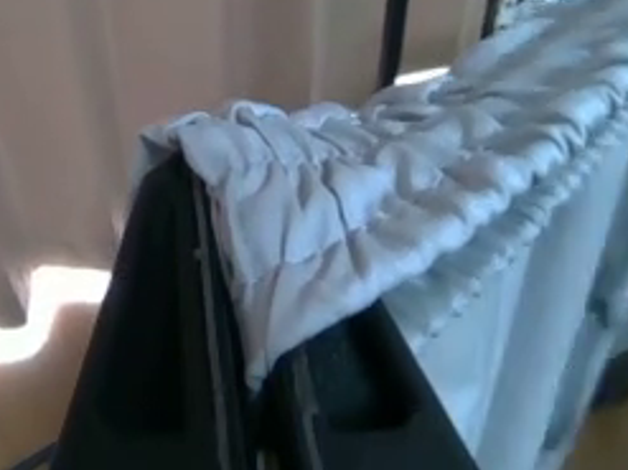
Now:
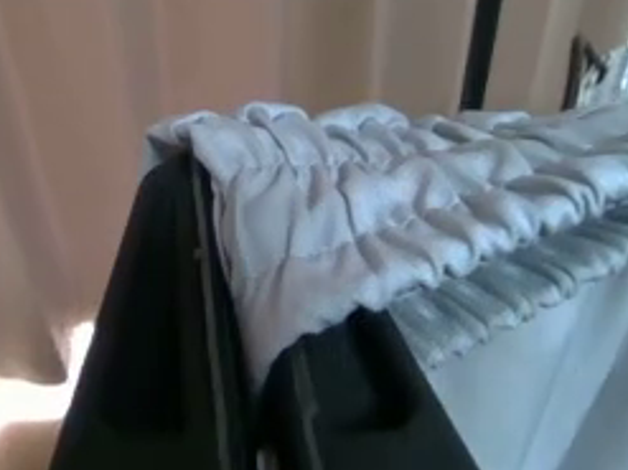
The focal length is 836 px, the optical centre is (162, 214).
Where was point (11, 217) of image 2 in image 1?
out of view
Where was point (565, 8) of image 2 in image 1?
out of view
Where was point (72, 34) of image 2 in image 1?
out of view
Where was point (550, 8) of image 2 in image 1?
out of view
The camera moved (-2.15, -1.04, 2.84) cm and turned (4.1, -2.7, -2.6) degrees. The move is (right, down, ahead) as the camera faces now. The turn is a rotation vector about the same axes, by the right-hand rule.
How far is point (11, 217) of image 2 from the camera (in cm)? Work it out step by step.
Match in image 1: out of view, so can't triangulate
Depth by eye ≈ 101.7 cm
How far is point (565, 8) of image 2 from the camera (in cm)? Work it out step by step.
Match in image 1: out of view, so can't triangulate
Depth by eye ≈ 138.8 cm
